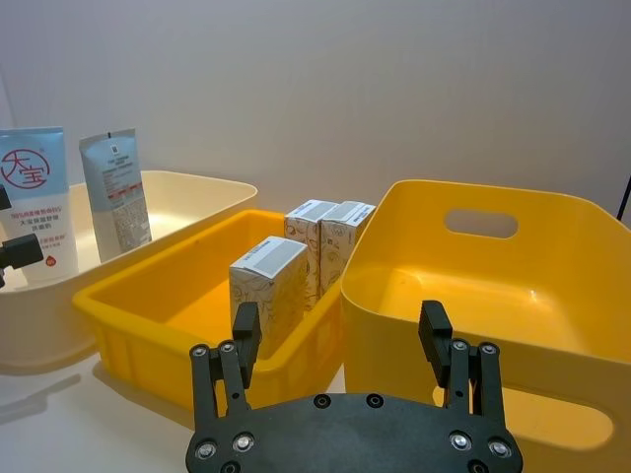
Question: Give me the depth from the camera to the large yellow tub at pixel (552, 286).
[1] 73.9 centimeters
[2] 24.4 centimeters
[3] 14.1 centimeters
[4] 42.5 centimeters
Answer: [4] 42.5 centimeters

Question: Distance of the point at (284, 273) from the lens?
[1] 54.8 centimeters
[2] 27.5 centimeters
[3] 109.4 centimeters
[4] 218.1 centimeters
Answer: [2] 27.5 centimeters

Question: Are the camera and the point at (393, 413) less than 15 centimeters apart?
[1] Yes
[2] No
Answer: [1] Yes

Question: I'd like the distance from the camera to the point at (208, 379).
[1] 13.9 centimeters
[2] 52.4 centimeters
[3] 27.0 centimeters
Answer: [1] 13.9 centimeters

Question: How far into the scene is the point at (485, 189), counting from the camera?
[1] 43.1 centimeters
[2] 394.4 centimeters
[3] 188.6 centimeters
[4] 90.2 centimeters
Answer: [1] 43.1 centimeters

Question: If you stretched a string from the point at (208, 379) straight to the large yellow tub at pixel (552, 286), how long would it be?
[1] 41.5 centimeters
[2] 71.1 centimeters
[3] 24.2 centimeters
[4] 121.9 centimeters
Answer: [1] 41.5 centimeters

